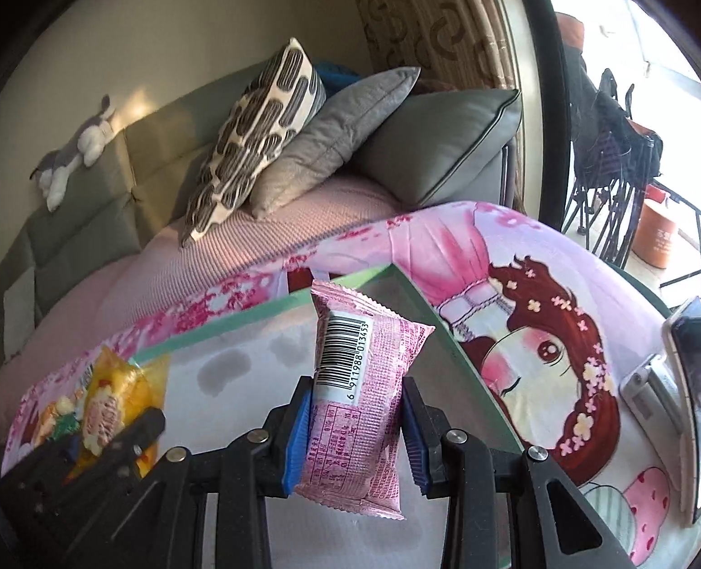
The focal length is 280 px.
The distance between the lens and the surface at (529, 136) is 58.8 centimeters.
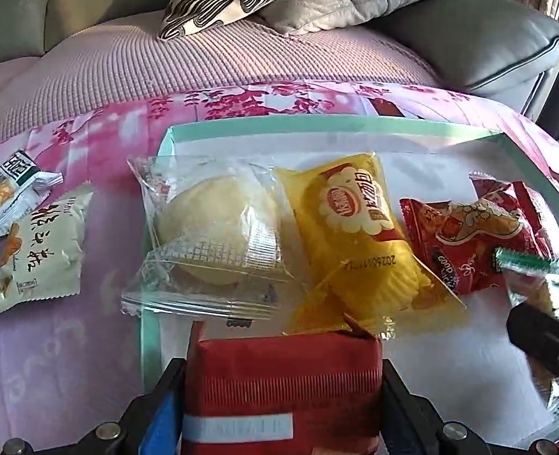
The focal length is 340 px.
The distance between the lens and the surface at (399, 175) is 23.7 centimeters.
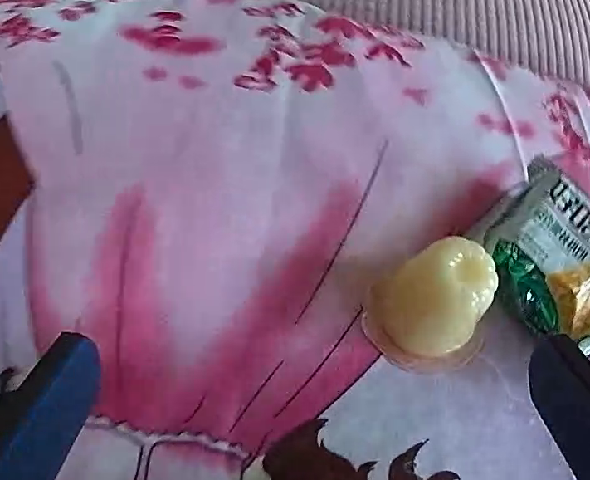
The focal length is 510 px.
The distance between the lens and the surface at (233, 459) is 14.5 centimeters.
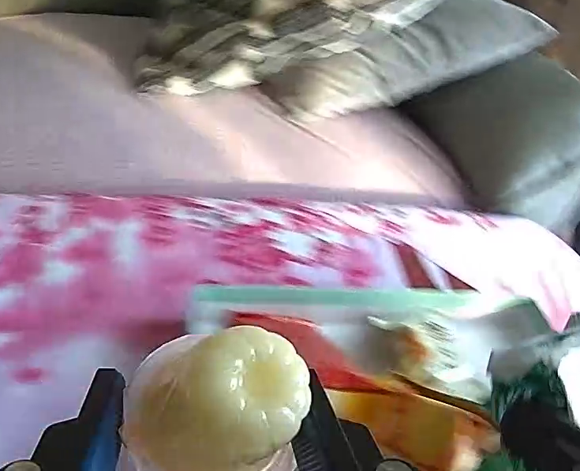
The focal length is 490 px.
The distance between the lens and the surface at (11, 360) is 23.4 centimeters.
